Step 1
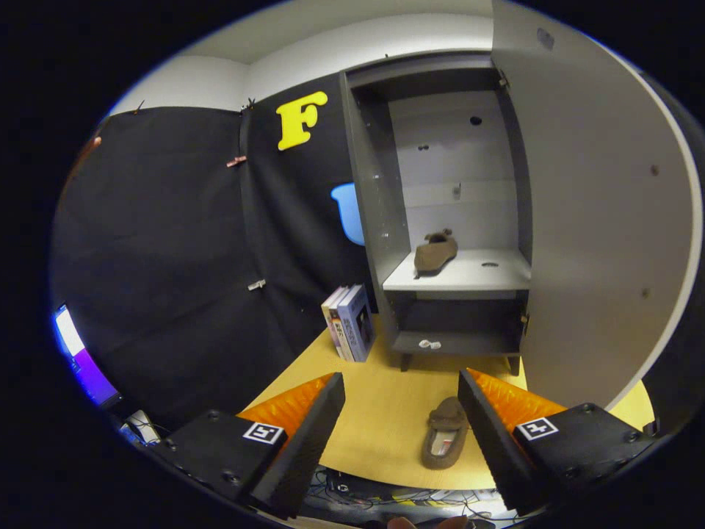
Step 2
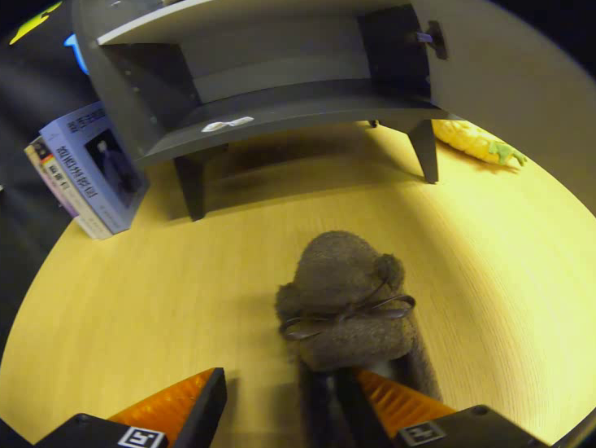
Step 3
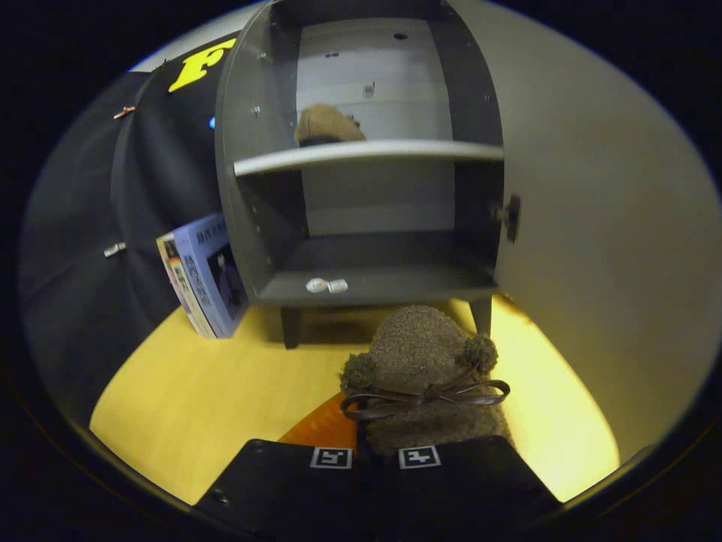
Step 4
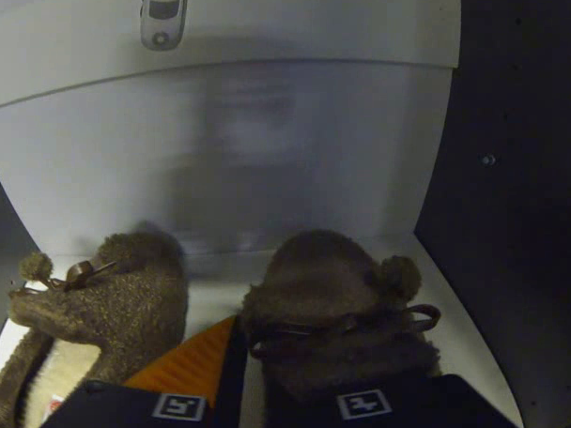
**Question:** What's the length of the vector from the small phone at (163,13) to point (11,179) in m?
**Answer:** 0.181 m

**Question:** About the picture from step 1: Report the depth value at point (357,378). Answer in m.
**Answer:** 0.655 m

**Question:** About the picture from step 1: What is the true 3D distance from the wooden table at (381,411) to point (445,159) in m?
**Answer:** 0.832 m

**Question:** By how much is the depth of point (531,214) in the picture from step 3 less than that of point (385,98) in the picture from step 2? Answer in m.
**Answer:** 0.079 m

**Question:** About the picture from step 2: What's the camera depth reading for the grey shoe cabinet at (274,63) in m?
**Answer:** 0.435 m

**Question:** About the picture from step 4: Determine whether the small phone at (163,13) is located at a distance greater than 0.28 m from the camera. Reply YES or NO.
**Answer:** NO

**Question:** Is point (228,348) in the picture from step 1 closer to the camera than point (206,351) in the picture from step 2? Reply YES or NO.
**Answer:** NO

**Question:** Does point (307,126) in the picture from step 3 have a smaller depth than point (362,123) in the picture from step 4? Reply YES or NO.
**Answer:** NO

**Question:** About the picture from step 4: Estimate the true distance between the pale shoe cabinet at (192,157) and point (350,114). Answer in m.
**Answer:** 0.101 m

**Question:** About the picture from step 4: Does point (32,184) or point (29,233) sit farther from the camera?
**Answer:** point (29,233)

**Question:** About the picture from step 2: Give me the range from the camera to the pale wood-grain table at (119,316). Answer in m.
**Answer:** 0.242 m

